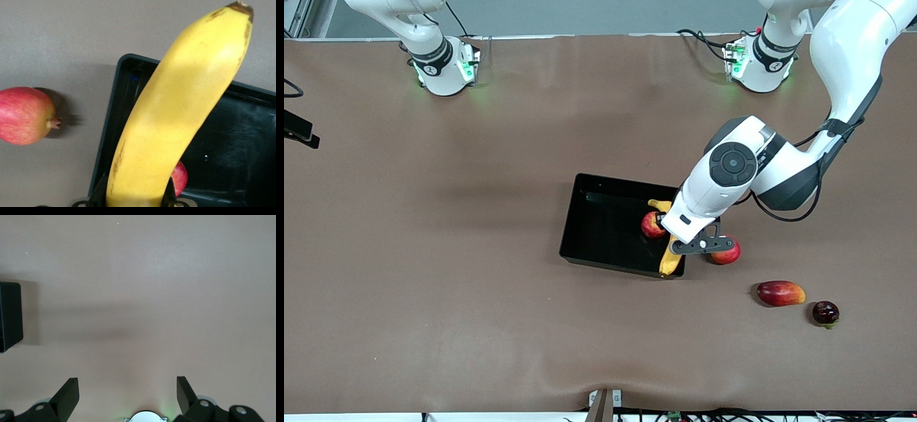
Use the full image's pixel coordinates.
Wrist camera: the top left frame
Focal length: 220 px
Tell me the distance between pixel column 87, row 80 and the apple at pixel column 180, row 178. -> 19.0 centimeters.
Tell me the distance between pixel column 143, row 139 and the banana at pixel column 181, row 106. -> 2.6 centimeters.
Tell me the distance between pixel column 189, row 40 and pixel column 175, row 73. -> 1.7 centimeters.
